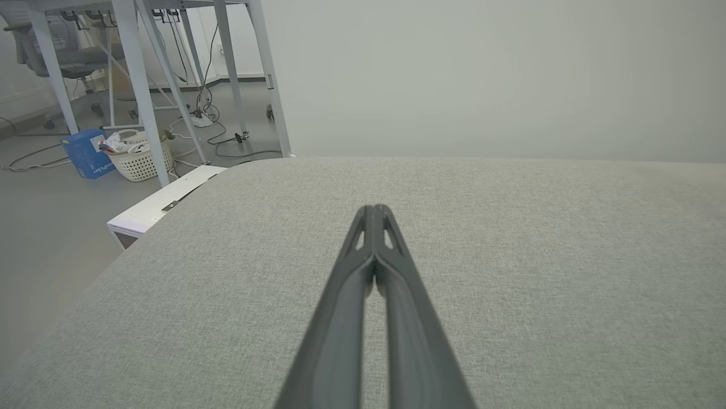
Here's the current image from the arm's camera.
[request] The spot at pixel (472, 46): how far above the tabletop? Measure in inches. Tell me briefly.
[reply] It's 4.6 inches up.
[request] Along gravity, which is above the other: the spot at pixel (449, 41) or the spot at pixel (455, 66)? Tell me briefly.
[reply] The spot at pixel (449, 41) is higher.
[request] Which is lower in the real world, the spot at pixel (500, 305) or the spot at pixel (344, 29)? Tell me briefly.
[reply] It's the spot at pixel (500, 305).
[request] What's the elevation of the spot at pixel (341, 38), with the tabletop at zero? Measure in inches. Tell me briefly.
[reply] Its height is 5.8 inches.
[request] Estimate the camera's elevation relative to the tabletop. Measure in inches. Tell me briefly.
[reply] It's 8.4 inches up.
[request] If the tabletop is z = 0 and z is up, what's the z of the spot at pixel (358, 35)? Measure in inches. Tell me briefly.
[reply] It's 5.9 inches up.
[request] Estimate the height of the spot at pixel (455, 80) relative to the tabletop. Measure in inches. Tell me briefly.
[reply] It's 2.0 inches up.
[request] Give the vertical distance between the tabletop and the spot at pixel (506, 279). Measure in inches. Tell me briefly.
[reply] Its height is 0.0 inches.
